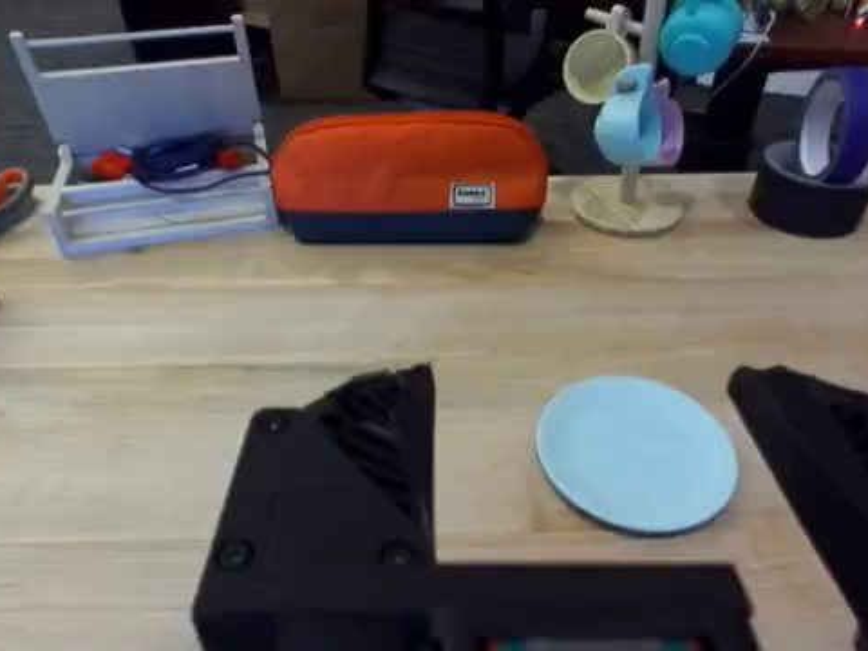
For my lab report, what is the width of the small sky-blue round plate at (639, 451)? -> 0.116 metres
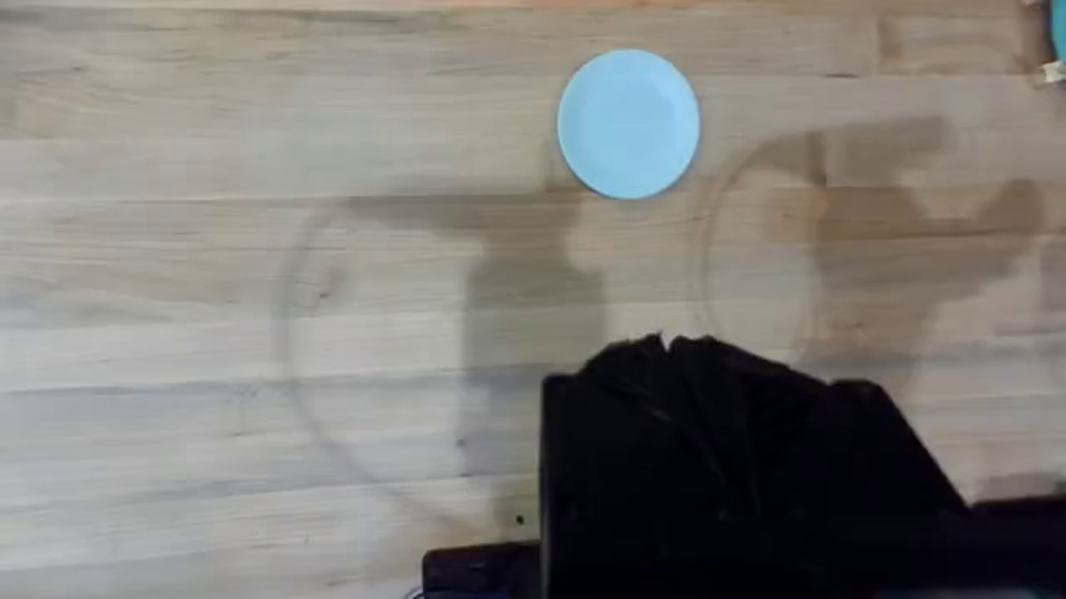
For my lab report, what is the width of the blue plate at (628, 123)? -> 0.116 metres
